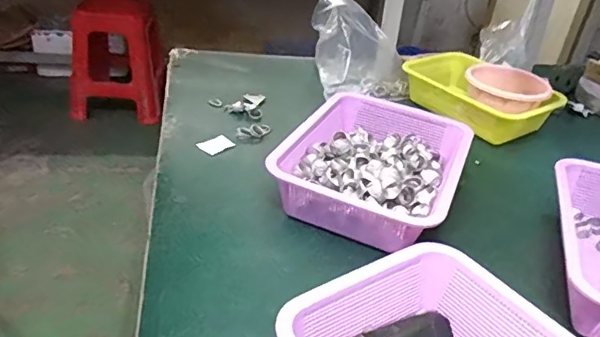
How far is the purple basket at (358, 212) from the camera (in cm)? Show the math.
Opposite edges: (267, 155), (447, 215)
True span ≈ 26.8 cm
Apparent span = √((447 − 267)² + (215 − 155)²) = 190 px
Focal length ≈ 520 px
Depth = focal length × true span ÷ apparent span = 520 × 26.8 ÷ 190 = 73.3 cm
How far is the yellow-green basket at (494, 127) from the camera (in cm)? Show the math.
Opposite edges: (401, 66), (543, 124)
True span ≈ 29.5 cm
Apparent span = √((543 − 401)² + (124 − 66)²) = 153 px
Depth = focal length × true span ÷ apparent span = 520 × 29.5 ÷ 153 = 100.3 cm
